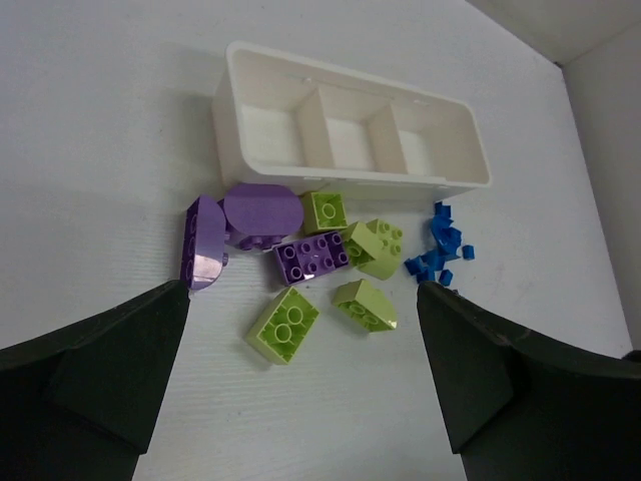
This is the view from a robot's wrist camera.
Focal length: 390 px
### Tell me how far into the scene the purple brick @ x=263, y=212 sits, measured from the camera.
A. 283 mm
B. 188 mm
A

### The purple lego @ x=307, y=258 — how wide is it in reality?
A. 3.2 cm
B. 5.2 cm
A

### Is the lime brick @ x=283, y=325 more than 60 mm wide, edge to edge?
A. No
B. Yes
A

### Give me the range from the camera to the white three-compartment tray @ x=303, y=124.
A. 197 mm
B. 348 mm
B

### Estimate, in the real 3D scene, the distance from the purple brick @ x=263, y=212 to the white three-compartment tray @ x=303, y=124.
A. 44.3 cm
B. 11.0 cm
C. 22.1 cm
B

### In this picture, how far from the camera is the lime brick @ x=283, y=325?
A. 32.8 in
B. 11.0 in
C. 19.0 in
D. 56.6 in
B

